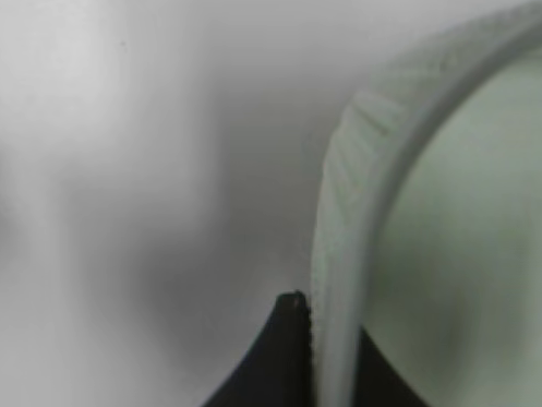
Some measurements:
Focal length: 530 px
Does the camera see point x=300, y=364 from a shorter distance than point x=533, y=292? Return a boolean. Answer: true
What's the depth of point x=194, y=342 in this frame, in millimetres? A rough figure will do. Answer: Maybe 213 millimetres.
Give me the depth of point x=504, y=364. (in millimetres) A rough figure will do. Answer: 178 millimetres from the camera.
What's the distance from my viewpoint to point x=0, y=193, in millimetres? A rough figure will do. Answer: Depth: 182 millimetres.
